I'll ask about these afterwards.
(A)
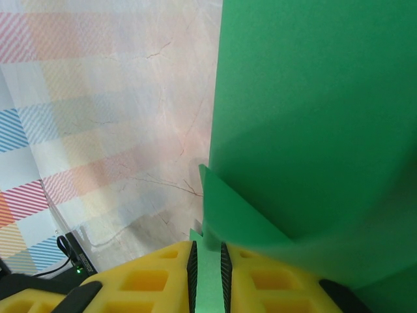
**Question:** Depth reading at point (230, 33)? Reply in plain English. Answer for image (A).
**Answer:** The camera is 0.064 m from point (230, 33).

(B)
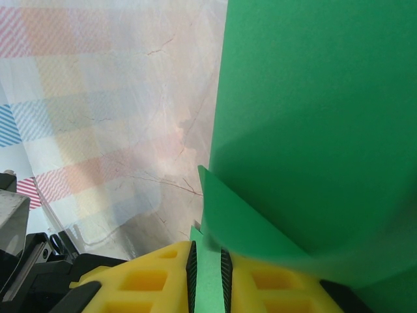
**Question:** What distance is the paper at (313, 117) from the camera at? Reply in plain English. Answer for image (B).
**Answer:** Around 0.056 m.

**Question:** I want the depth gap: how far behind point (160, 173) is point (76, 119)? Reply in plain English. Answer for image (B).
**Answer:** 0.072 m farther.

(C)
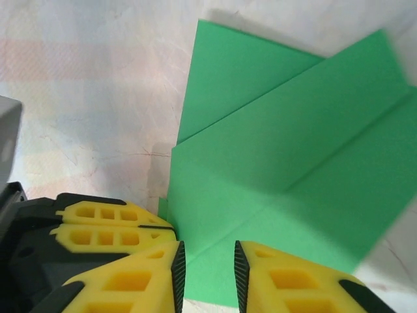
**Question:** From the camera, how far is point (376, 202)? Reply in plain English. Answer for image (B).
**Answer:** Close to 0.051 m.

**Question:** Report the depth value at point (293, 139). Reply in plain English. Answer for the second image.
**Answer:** It's roughly 0.061 m from the lens.

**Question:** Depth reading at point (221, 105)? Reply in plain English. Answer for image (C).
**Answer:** 0.113 m or so.

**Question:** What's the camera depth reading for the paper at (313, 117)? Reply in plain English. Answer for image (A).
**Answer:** That's 0.055 m.

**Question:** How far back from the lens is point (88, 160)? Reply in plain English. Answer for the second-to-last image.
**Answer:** Looks like 0.200 m.

